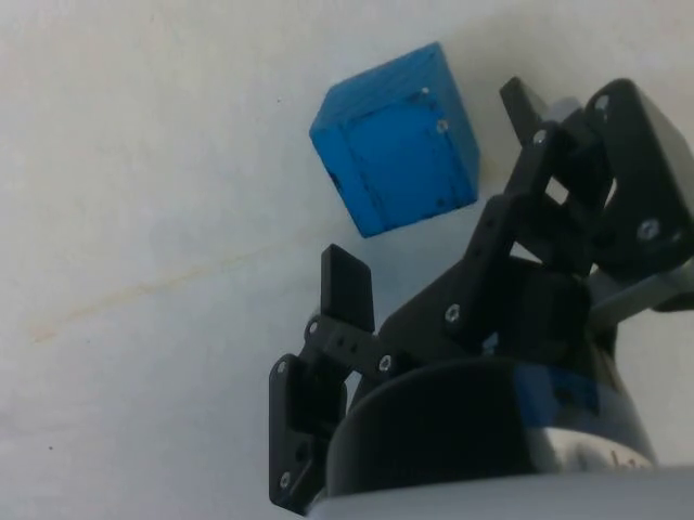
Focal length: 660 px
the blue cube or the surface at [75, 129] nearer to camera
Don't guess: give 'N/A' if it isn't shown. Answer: The closer one is the blue cube.
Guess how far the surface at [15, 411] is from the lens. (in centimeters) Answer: Maybe 45.4 cm.
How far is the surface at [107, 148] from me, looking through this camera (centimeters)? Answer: The surface at [107, 148] sits about 31.7 cm away.
